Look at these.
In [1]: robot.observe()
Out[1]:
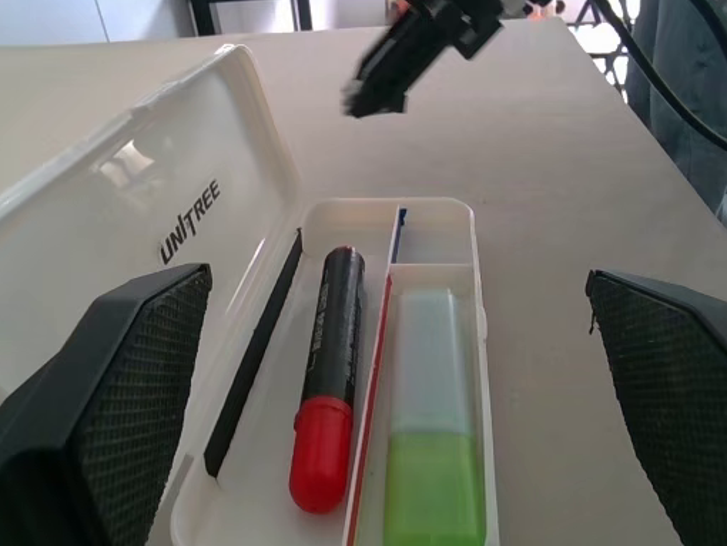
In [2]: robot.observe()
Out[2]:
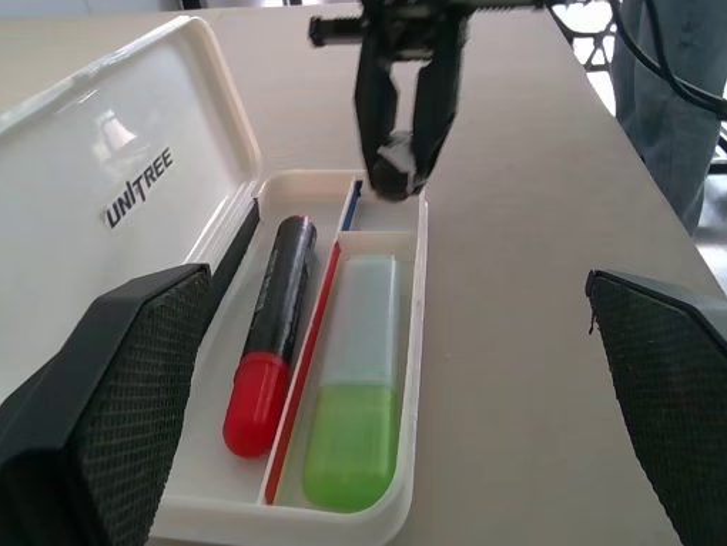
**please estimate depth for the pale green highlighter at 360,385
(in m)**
0.179 metres

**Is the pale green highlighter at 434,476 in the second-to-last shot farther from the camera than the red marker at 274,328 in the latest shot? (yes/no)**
No

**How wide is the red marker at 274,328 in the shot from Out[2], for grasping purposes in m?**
0.016 metres

